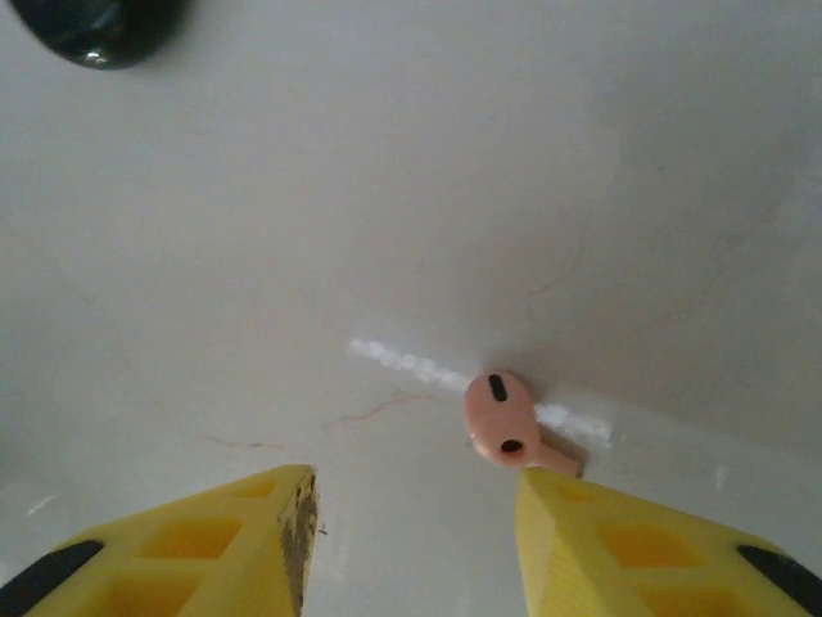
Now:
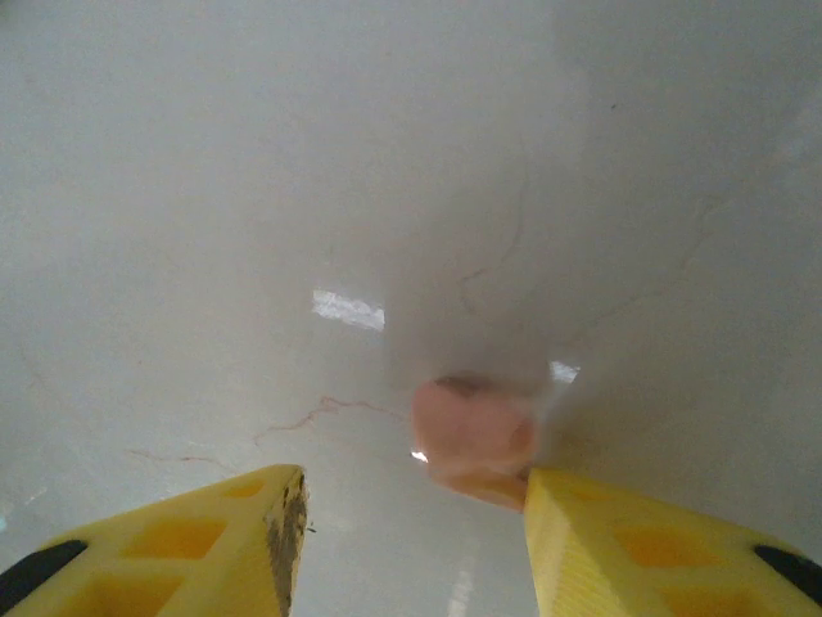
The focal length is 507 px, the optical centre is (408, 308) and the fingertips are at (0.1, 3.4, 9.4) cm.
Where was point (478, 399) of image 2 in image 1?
[532, 393]
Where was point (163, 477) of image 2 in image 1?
[230, 462]
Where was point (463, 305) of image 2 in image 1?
[525, 315]
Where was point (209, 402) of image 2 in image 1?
[283, 395]
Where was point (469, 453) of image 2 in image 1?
[520, 439]
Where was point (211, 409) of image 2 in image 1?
[284, 400]
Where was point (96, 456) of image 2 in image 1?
[169, 441]
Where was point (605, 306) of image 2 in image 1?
[643, 320]
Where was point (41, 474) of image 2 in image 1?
[112, 456]
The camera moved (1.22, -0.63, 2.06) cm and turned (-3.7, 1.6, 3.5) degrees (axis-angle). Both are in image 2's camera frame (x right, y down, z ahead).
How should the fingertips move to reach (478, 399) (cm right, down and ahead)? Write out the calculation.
In image 1: (532, 393)
Lens distortion: small
Corrected for the turn = (532, 393) rotated by (3.7, -1.6, -3.5) degrees = (520, 352)
Shift in y = 352 - 399 = -47 px
Pixels from centre = 352 - 308 = 44 px
Depth = (focal length * move down - pixels from centre * move ahead) / shift = (507 * (-0.63) - 44 * 2.06) / (-47) = (-319.41 - 90.64) / (-47) = -410.05 / (-47) = 8.7 cm
Right of the camera = (x - centre x) * depth / focal length = (478 - 408) * 8.7 / 507 = 1.2 cm
Down from the camera = (y - centre y) * depth / focal length = (399 - 308) * 8.7 / 507 = 1.6 cm
Offset = (right, down, depth) - fingertips = (1.2, 1.6, 8.7) - (0.1, 3.4, 9.4) = (1.1, -1.8, -0.7) cm
If I closed now, would that point be between the fingertips? no
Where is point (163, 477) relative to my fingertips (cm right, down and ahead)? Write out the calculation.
In image 1: (230, 462)
Lens distortion: small
Corrected for the turn = (230, 462) rotated by (3.7, -1.6, -3.5) degrees = (226, 439)
Shift in x = 226 - 163 = 63 px
Pixels from centre = 226 - 408 = -182 px
Depth = (focal length * move right - pixels from centre * move ahead) / shift = (507 * 1.22 - (-182) * 2.06) / 63 = (618.54 - (-374.92)) / 63 = 993.46 / 63 = 15.8 cm
Right of the camera = (x - centre x) * depth / focal length = (163 - 408) * 15.8 / 507 = -7.6 cm
Down from the camera = (y - centre y) * depth / focal length = (477 - 308) * 15.8 / 507 = 5.3 cm
Offset = (right, down, depth) - fingertips = (-7.6, 5.3, 15.8) - (0.1, 3.4, 9.4) = (-7.7, 1.9, 6.4) cm
If I closed now, would that point be between the fingertips? no
